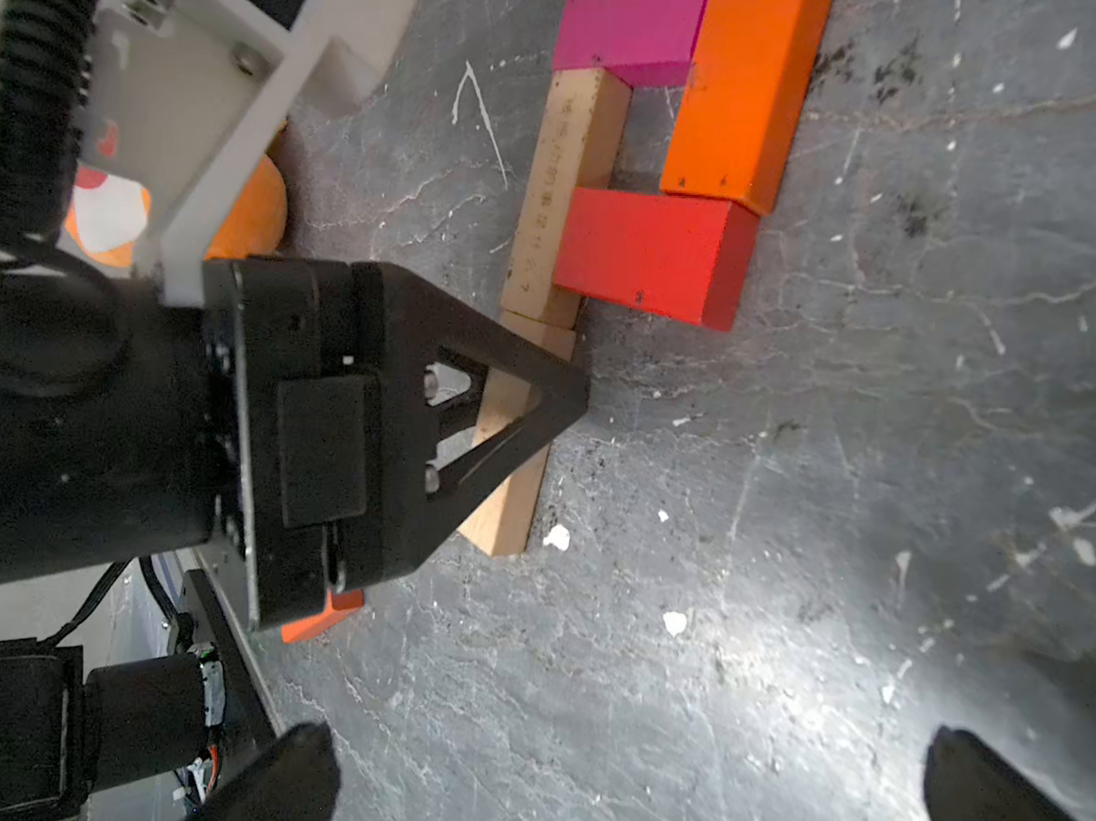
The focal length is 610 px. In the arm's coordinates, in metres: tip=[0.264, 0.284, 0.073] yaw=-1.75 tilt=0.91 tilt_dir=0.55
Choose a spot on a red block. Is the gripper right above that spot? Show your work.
Red block: pixel (656, 253)
Where the gripper would land: (824, 673)
Gap right in the picture ≈ -0.037 m
Gap up in the picture ≈ 0.101 m
Picture right, in the arm's axes = (cos(yaw), sin(yaw)) = (cos(-1.75), sin(-1.75)) = (-0.178, -0.984)
Picture up, in the arm's axes = (-sin(yaw), cos(yaw)) = (0.984, -0.178)
Move = gap right × picture right + gap up × picture up = -0.037 × (-0.178, -0.984) + 0.101 × (0.984, -0.178) = (0.106, 0.018) m
Target = tip + move = (0.264, 0.284) + (0.106, 0.018) = (0.370, 0.302) m
Length of the move = √(0.106² + 0.018²) = 0.108 m
Lined up (within 0.02 m)? 0.108 ≥ 0.02, so no
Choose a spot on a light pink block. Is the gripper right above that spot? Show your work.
Light pink block: pixel (631, 14)
Where the gripper would land: (824, 673)
Gap right in the picture ≈ -0.043 m
Gap up in the picture ≈ 0.172 m
Picture right, in the arm's axes = (cos(yaw), sin(yaw)) = (cos(-1.75), sin(-1.75)) = (-0.178, -0.984)
Picture up, in the arm's axes = (-sin(yaw), cos(yaw)) = (0.984, -0.178)
Move = gap right × picture right + gap up × picture up = -0.043 × (-0.178, -0.984) + 0.172 × (0.984, -0.178) = (0.177, 0.012) m
Target = tip + move = (0.264, 0.284) + (0.177, 0.012) = (0.441, 0.296) m
Length of the move = √(0.177² + 0.012²) = 0.177 m
Lined up (within 0.02 m)? 0.177 ≥ 0.02, so no
